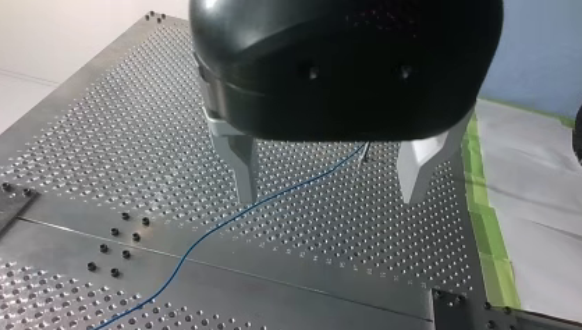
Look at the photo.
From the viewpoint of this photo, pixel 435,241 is 0.670 m away.
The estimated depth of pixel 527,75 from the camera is 1.227 m.
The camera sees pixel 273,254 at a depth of 0.598 m.
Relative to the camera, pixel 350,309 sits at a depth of 0.550 m.
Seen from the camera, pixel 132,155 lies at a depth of 0.704 m.
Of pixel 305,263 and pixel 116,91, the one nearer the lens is pixel 305,263.
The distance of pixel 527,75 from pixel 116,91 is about 1.100 m.
